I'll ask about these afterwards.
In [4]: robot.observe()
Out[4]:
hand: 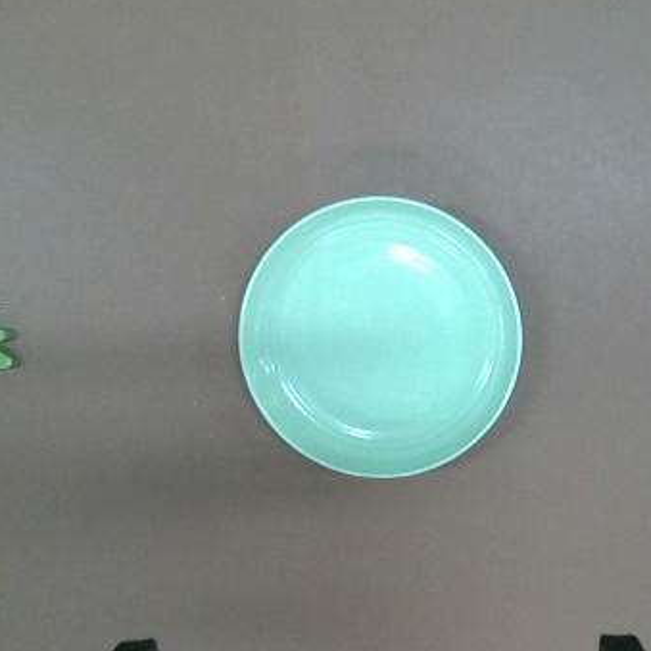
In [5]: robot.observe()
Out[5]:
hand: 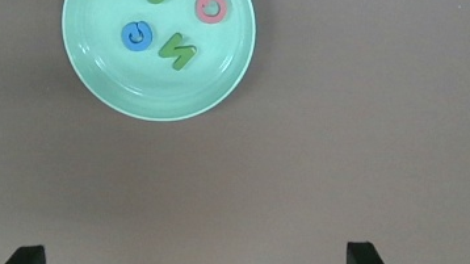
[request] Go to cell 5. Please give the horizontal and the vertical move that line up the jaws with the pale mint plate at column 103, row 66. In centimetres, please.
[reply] Left by 12.2 centimeters, then up by 1.7 centimeters.
